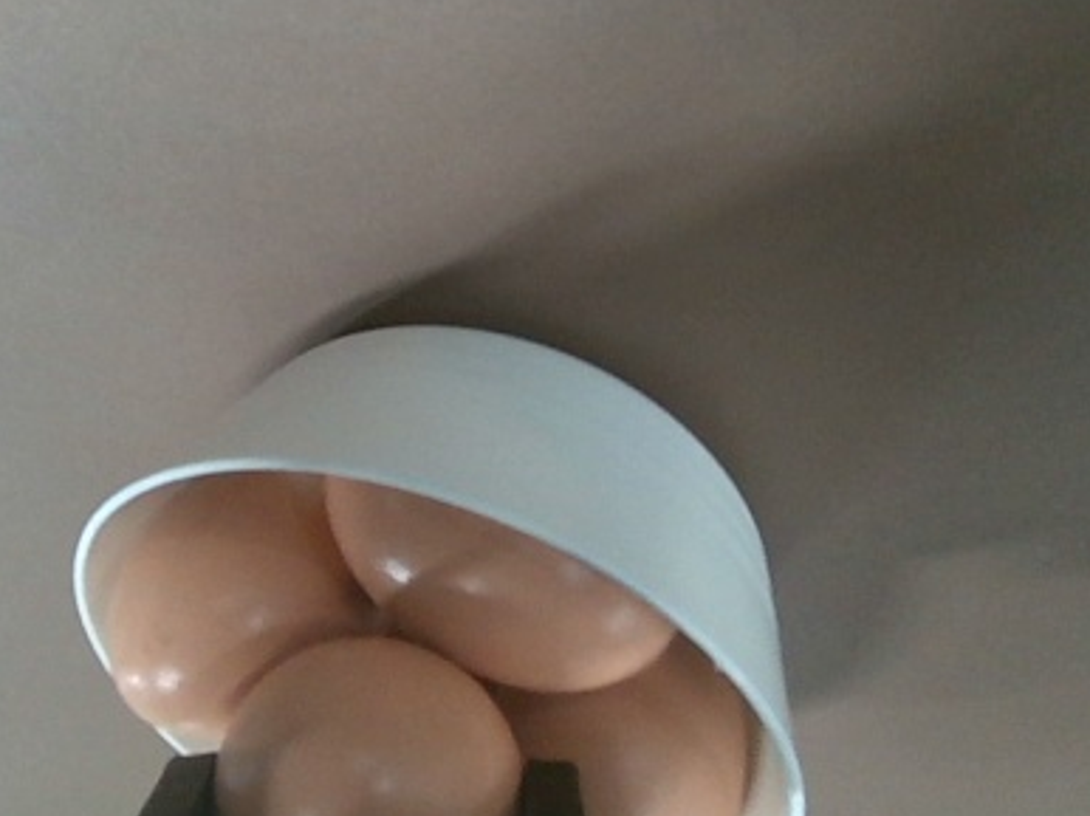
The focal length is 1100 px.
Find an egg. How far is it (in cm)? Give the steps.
Pixel: (371, 763)
Edges: (218, 799), (515, 799)
Size in the image = 515 - 218 = 297 px
Real size ≈ 3.9 cm
Depth = focal length · real size / size in the image = 1100 · 3.9 / 297 = 14.4 cm
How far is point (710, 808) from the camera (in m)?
0.17
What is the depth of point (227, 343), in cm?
19.6
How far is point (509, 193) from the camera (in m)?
0.15
